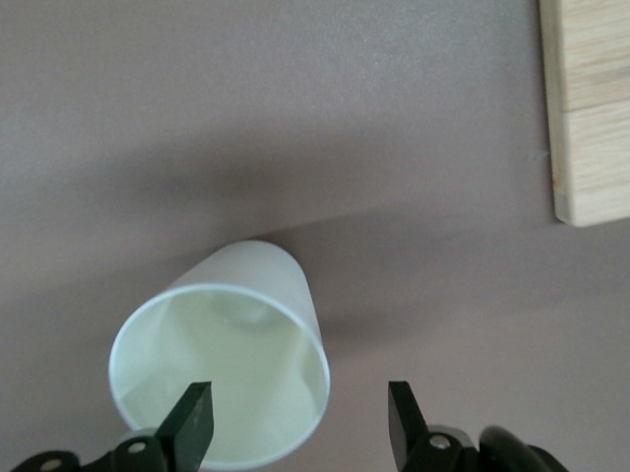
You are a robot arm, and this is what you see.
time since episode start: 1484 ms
Which horizontal and vertical shift centers the end effector on the wooden cutting board at pixel column 610, row 91? Measure in centimeters. Roughly is fine.
Move the gripper 13 centimetres to the right and 12 centimetres up.
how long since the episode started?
1484 ms
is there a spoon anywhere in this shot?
No, there's no spoon in view.
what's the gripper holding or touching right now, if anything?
Nothing gripped, as far as I can see
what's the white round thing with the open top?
It's a plain white cup.
